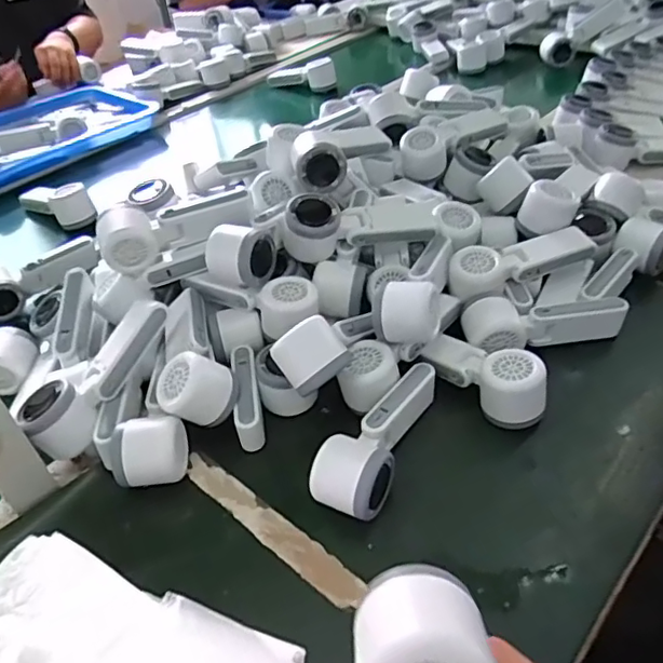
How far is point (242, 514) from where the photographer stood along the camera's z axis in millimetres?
512

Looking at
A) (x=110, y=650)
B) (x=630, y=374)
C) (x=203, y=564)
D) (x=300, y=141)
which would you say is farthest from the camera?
(x=300, y=141)

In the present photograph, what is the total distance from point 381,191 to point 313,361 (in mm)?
328

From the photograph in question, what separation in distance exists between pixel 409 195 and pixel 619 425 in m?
0.349

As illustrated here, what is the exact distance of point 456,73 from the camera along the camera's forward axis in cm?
127.6

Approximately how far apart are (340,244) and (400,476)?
0.854 feet

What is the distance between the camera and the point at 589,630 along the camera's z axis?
0.414 m

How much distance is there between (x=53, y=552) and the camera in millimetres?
439

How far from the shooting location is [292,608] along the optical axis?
45.4cm

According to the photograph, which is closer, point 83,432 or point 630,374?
point 83,432

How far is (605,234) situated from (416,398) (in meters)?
0.335

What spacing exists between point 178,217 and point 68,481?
285 mm

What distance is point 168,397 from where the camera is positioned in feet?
1.750

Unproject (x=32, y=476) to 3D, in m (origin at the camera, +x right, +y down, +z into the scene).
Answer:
(-0.255, 0.124, 0.514)

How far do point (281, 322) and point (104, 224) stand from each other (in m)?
0.227

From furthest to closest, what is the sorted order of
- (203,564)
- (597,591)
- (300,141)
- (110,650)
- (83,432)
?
1. (300,141)
2. (83,432)
3. (203,564)
4. (597,591)
5. (110,650)

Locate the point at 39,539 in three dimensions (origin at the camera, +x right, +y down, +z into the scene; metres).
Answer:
(-0.218, 0.155, 0.449)

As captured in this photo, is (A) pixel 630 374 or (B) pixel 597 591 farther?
(A) pixel 630 374

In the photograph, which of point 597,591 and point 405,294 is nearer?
point 597,591

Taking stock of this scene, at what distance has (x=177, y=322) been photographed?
0.605m

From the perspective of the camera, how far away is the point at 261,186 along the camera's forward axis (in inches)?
27.22

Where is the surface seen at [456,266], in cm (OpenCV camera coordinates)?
(13.2, -6.9, 63.7)

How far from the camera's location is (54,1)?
1578 millimetres
